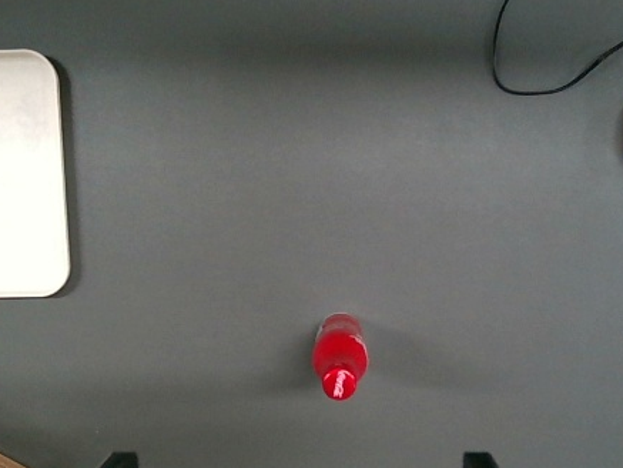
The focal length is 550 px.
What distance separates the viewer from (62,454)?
2.073ft

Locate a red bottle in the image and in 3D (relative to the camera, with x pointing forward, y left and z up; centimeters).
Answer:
(340, 354), at (46.7, -2.5, -10.4)

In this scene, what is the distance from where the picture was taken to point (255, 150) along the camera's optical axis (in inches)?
24.09

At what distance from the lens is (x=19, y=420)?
632 millimetres

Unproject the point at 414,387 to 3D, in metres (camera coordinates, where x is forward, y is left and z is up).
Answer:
(0.612, -0.117, -0.175)

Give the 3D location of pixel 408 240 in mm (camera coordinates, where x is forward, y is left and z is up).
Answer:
(608, -108, -8)

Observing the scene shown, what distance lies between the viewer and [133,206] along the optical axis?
620 mm

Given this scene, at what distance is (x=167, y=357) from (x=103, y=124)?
0.268m

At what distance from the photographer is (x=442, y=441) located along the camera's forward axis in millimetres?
613

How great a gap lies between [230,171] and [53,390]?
1.067 feet

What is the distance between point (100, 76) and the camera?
61.7 cm

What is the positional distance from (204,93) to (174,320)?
9.97 inches

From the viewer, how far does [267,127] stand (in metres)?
0.611

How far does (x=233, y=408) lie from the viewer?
2.041 feet

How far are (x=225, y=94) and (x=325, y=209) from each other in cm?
16.4
